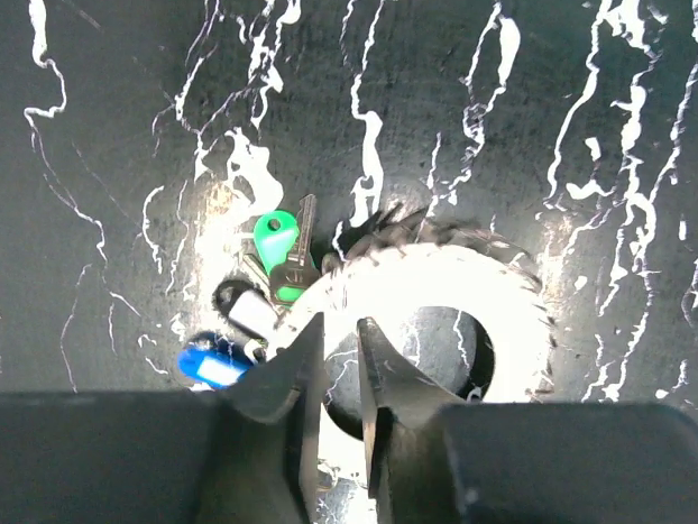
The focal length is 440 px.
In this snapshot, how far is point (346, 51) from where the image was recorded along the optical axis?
0.190 meters

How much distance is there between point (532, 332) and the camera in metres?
0.213

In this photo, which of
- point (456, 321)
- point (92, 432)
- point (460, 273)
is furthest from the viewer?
point (456, 321)

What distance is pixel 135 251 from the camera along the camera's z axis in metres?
0.201

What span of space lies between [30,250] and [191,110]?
3.84 inches

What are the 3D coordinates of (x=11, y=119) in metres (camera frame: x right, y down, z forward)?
(-0.143, -0.060, 0.184)

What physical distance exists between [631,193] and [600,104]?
0.156 ft

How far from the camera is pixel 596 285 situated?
228mm

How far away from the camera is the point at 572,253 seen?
0.222 metres

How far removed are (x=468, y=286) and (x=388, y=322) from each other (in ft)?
0.149

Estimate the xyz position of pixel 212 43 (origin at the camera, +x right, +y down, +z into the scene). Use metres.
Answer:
(-0.058, -0.093, 0.185)

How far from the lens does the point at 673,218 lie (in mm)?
223

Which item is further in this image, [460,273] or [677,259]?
[677,259]

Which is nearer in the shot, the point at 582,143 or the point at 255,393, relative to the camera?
the point at 255,393

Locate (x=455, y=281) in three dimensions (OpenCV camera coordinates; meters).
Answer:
(0.047, 0.009, 0.195)

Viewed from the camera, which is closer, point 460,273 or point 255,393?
point 255,393

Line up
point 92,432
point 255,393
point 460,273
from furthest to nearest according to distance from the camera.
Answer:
point 460,273 > point 255,393 > point 92,432

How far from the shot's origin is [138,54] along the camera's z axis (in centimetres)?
18.3

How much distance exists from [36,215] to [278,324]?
118mm

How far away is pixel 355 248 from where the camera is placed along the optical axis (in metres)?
0.206

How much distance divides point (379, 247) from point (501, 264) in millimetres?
60

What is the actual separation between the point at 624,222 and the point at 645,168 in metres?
0.028

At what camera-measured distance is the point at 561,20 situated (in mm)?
196
